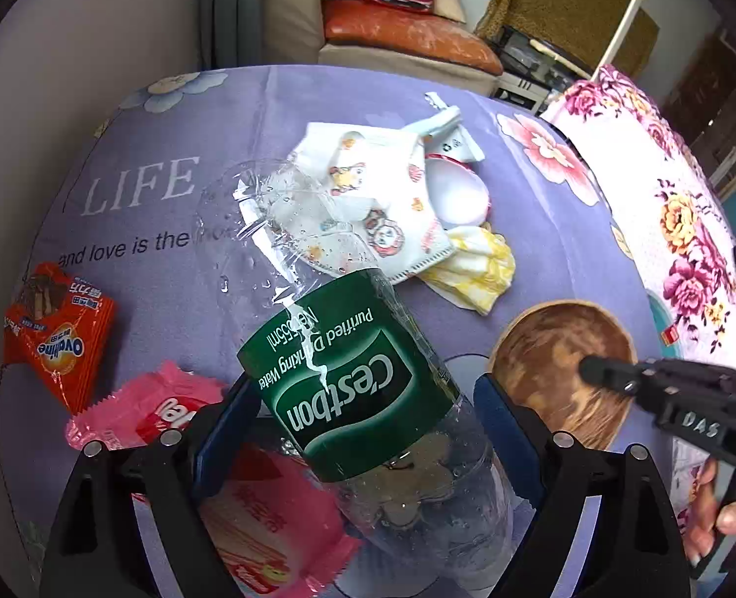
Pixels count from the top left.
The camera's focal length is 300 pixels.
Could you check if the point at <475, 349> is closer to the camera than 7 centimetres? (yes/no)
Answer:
No
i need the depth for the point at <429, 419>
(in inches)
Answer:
3.4
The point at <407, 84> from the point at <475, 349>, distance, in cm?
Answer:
30.3
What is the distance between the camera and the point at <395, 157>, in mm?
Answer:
148
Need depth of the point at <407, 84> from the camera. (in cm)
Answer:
28.6
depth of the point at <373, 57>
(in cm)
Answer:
71.4
